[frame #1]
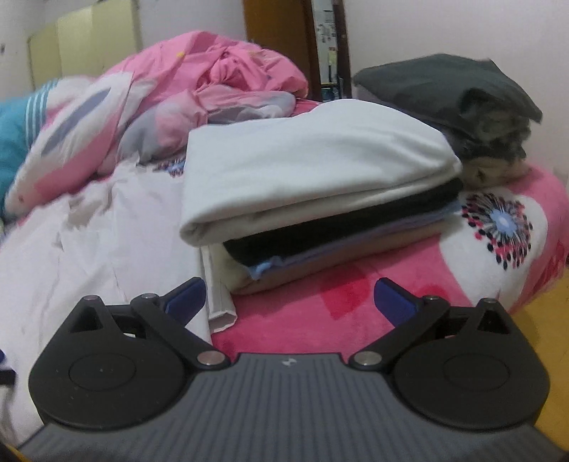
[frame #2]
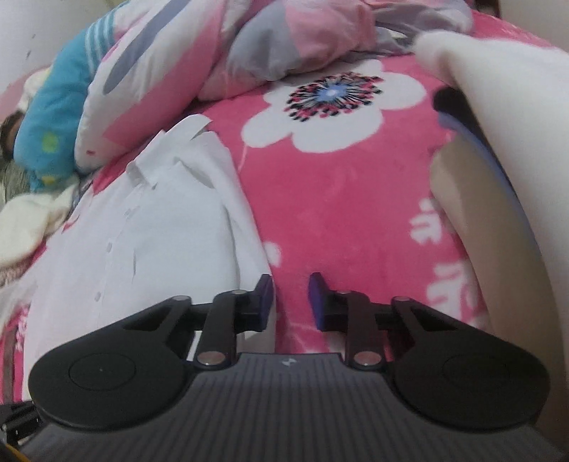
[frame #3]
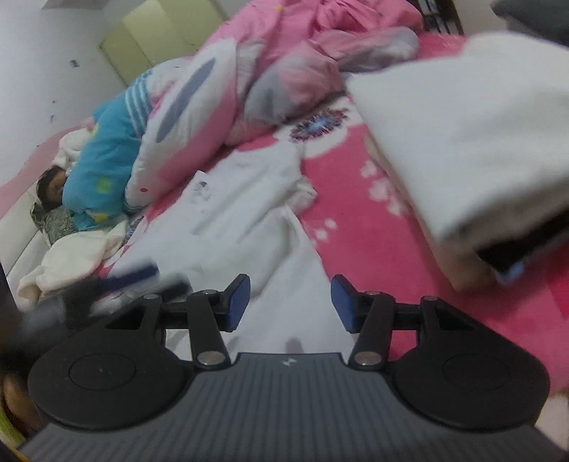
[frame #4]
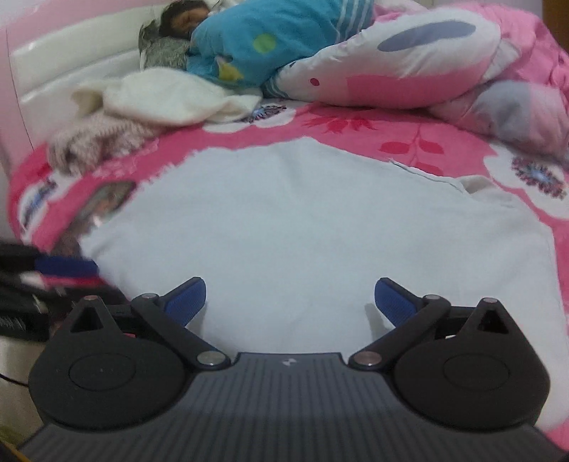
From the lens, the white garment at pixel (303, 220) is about 9.2 inches away.
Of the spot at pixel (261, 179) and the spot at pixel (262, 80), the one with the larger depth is the spot at pixel (262, 80).
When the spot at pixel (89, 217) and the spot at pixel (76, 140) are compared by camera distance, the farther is the spot at pixel (76, 140).
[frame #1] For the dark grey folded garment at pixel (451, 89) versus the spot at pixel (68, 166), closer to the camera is the dark grey folded garment at pixel (451, 89).
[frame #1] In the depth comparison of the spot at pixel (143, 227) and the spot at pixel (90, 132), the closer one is the spot at pixel (143, 227).
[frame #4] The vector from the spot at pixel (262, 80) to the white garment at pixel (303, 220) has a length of 19.6 inches.
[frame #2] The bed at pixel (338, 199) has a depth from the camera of 7.8 inches.
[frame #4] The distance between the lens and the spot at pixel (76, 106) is 16.3 inches.
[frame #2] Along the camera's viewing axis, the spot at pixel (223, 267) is 7.1 inches out.
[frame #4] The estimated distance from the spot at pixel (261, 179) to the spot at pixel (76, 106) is 20.4 inches.
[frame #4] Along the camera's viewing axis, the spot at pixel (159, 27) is 30.8 inches out.
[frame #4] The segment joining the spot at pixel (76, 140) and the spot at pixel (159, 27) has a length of 31.4 inches.
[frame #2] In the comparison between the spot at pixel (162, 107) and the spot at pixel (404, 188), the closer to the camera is the spot at pixel (404, 188).
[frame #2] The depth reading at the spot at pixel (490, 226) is 4.0 inches.
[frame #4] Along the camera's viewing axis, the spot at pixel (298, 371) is 2.1 inches out.
